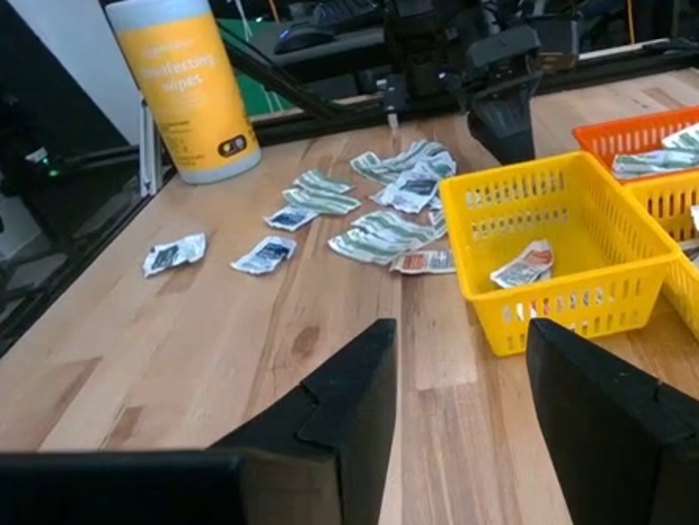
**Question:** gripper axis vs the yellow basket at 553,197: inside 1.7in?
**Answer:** no

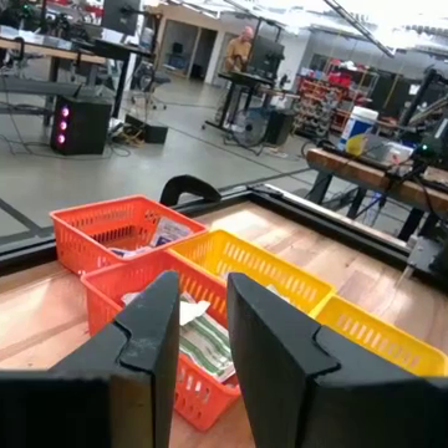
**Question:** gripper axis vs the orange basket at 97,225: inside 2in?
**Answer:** no

